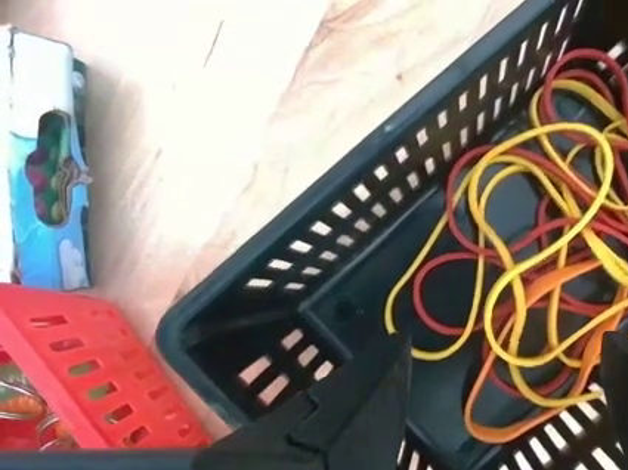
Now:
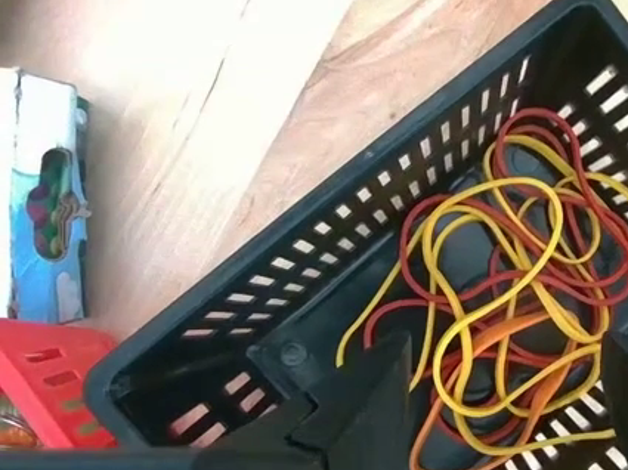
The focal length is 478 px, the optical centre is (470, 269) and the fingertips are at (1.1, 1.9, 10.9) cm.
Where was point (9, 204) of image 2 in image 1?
[7, 168]
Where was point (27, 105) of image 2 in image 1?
[21, 64]
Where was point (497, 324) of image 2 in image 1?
[548, 273]
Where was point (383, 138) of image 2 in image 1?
[416, 98]
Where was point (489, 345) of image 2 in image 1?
[542, 294]
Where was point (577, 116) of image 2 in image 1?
out of view
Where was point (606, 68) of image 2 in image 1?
out of view
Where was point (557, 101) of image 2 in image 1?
[608, 40]
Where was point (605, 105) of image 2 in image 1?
out of view
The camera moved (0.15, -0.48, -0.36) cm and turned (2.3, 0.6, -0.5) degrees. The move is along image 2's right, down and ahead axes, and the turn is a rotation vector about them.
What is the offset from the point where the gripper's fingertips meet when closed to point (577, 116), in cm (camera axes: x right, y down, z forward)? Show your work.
In image 1: out of view, so can't triangulate
Depth by eye ≈ 16.1 cm
Right of the camera = (x − centre x) × depth / focal length = (577 − 470) × 16.1 / 478 = 3.6 cm
Down from the camera = (y − centre y) × depth / focal length = (116 − 269) × 16.1 / 478 = -5.2 cm
Offset = (right, down, depth) − fingertips = (3.6, -5.2, 16.1) − (1.1, 1.9, 10.9) = (2.5, -7.1, 5.2) cm
Between the fingers? no
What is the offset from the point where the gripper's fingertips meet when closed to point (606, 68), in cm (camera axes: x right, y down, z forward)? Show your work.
In image 1: out of view, so can't triangulate
Depth by eye ≈ 13.5 cm
Right of the camera = (x − centre x) × depth / focal length = (606 − 470) × 13.5 / 478 = 3.8 cm
Down from the camera = (y − centre y) × depth / focal length = (68 − 269) × 13.5 / 478 = -5.7 cm
Offset = (right, down, depth) − fingertips = (3.8, -5.7, 13.5) − (1.1, 1.9, 10.9) = (2.7, -7.6, 2.6) cm
Between the fingers? no
